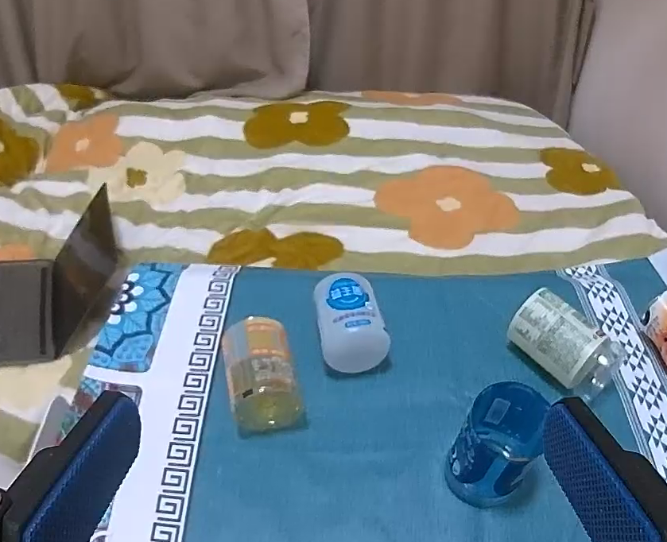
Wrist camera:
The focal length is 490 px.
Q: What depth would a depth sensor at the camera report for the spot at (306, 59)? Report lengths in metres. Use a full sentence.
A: Measured from the camera, the spot at (306, 59) is 1.28 m away.
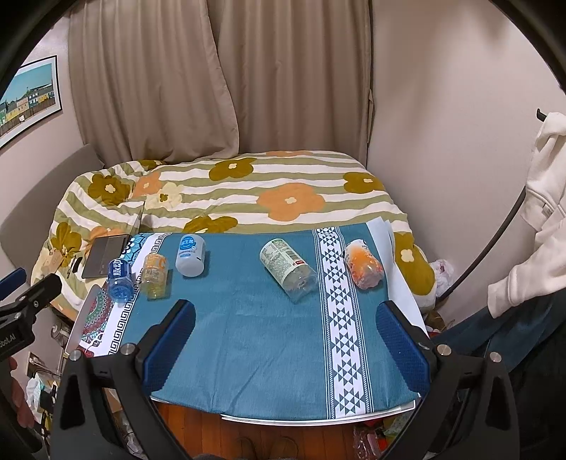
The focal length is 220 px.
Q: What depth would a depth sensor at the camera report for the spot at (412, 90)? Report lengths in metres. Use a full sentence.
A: Measured from the camera, the spot at (412, 90) is 0.74 m away.
